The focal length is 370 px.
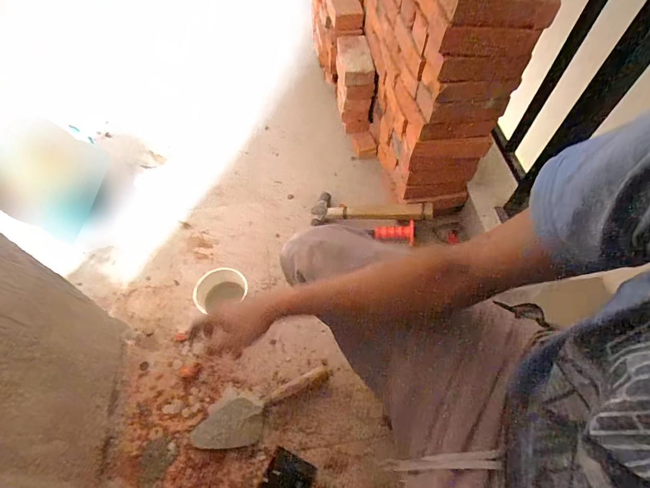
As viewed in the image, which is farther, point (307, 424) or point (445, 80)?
point (307, 424)

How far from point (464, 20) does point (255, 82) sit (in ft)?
3.798

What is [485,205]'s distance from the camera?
2.792ft

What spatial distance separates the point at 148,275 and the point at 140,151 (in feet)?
1.252

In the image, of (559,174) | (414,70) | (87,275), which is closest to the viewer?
(559,174)

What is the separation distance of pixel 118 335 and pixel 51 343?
184 mm

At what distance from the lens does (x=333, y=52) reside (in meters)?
1.033

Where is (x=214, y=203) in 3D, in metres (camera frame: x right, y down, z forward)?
(-0.293, -0.107, 0.981)

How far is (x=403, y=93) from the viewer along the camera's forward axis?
750 mm

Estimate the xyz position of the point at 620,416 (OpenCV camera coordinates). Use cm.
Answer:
(20.0, 11.6, 24.9)

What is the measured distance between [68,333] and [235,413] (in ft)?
1.126

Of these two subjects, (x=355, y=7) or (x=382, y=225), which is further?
(x=355, y=7)

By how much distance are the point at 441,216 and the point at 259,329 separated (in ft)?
2.003

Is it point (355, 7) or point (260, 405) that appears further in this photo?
point (355, 7)

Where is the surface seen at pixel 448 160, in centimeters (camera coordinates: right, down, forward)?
(26.4, -18.0, 79.1)

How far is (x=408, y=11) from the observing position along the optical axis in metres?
0.692

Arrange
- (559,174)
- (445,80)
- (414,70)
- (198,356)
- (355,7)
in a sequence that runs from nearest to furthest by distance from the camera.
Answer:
(559,174)
(445,80)
(414,70)
(198,356)
(355,7)

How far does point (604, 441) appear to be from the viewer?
260mm

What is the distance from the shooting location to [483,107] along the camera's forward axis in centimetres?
70.4

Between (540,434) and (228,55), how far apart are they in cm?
159.4

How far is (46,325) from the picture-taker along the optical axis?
1.676ft

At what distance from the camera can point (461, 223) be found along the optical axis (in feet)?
3.124

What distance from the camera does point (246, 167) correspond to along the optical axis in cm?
104.1
